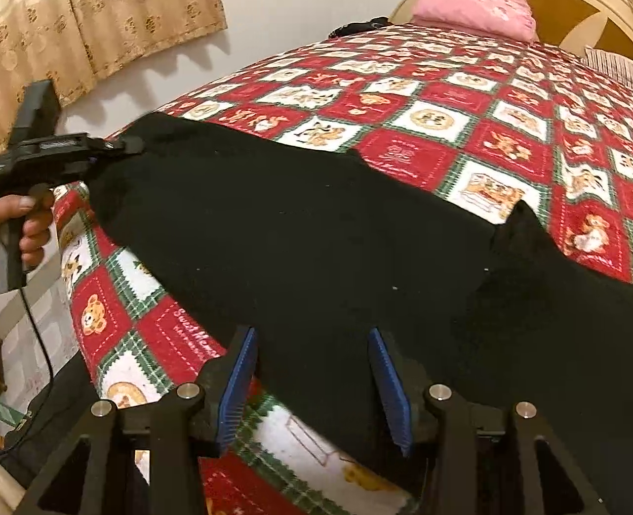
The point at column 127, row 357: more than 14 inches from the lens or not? no
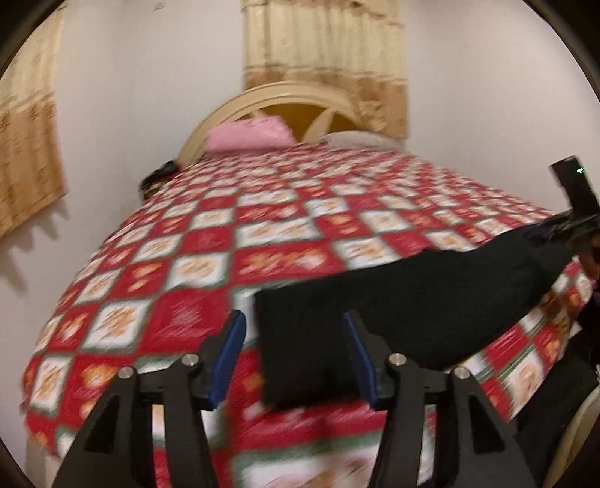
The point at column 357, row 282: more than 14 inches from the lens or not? no
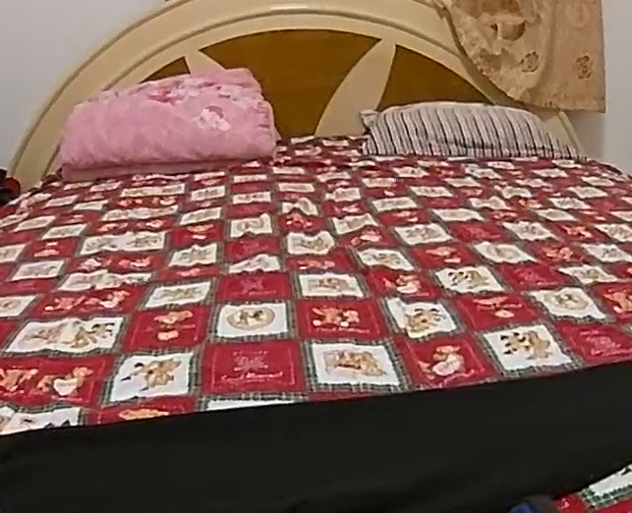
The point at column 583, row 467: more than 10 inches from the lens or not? yes
